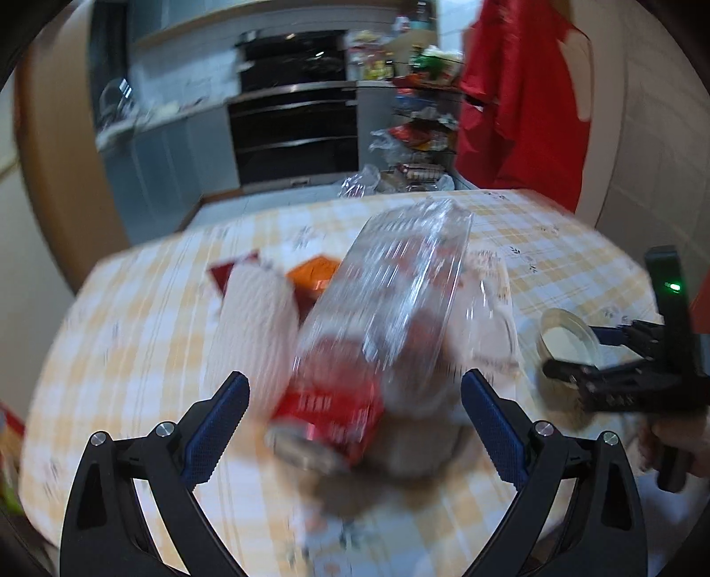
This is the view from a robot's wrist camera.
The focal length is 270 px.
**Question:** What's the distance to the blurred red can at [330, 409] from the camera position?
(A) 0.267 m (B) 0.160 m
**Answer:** B

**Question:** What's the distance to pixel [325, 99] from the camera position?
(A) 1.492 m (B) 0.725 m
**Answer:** A

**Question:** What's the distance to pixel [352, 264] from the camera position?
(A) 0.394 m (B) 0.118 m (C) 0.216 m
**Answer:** C

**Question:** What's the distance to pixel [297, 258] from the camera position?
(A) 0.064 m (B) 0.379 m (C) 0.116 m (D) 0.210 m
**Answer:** B

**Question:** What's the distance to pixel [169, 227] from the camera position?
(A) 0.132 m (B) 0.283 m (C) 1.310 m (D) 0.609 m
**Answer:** C

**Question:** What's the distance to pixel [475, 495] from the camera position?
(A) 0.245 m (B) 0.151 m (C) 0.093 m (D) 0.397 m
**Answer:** B

